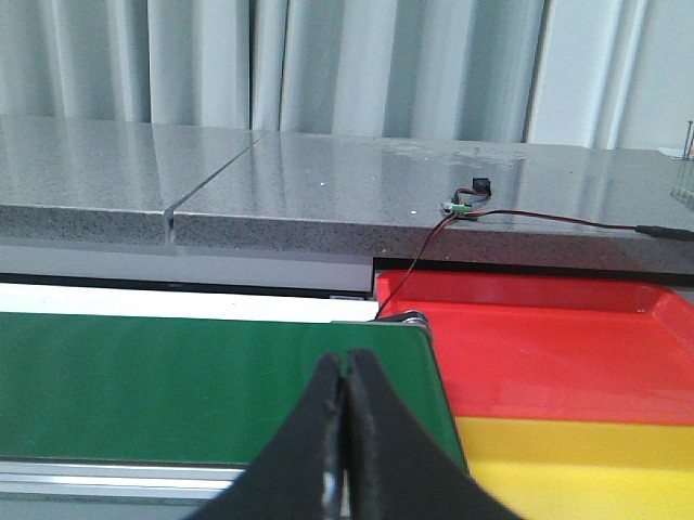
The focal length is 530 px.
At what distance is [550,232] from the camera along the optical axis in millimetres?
568

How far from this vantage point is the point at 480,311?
590 millimetres

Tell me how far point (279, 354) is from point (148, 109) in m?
1.04

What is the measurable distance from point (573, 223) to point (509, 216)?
69mm

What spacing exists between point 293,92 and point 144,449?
101.5cm

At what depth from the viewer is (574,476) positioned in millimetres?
364

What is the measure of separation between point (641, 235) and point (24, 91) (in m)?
1.30

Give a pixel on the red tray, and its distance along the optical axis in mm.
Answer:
[564, 347], 526 mm

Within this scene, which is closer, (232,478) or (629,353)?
(232,478)

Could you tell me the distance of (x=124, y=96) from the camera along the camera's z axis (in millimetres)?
1215

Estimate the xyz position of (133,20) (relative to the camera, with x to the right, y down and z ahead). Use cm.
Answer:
(-45.3, -49.2, 116.4)

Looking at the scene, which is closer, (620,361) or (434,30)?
(620,361)

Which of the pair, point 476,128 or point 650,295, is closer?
point 650,295

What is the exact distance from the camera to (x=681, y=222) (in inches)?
24.71

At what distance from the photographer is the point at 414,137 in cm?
125.1

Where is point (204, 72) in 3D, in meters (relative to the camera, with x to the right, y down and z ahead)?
(-0.308, -0.388, 1.185)

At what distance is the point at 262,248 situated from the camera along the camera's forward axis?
0.58m

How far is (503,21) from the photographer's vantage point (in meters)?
1.16
